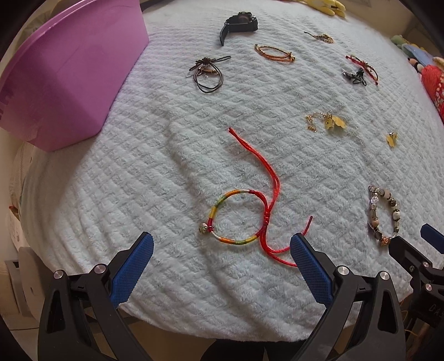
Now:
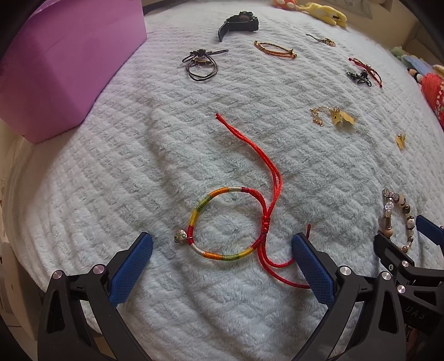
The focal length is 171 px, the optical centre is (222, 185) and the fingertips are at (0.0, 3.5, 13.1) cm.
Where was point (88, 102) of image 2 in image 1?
[103, 112]
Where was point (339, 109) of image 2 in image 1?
[332, 115]
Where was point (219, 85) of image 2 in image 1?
[225, 97]
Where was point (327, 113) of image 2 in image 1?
[321, 118]
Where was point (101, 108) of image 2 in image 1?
[118, 118]
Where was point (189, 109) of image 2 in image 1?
[202, 122]
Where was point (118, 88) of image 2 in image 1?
[131, 98]
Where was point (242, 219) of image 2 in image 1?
[248, 214]
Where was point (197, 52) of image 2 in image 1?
[202, 60]
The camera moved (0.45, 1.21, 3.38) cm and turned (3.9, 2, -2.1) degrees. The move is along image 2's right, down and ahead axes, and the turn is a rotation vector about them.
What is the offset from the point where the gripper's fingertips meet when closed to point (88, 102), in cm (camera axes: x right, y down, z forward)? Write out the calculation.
In image 1: (103, 112)
Lens distortion: too large to triangulate
Depth ~ 15.6 cm
Right of the camera ~ -18.1 cm
Down from the camera ~ -11.3 cm
From the fingertips = (right, down, depth) - fingertips = (-18.1, -11.3, 15.6) - (0.0, 3.5, 13.1) = (-18.1, -14.8, 2.5) cm
Would the fingertips close on that exact spot? no
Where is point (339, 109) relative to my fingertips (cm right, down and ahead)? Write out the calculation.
In image 1: (332, 115)
Lens distortion: too large to triangulate
Depth ~ 14.2 cm
Right of the camera ~ 13.0 cm
Down from the camera ~ -8.4 cm
From the fingertips = (right, down, depth) - fingertips = (13.0, -8.4, 14.2) - (0.0, 3.5, 13.1) = (13.0, -11.9, 1.1) cm
Would the fingertips close on that exact spot? no
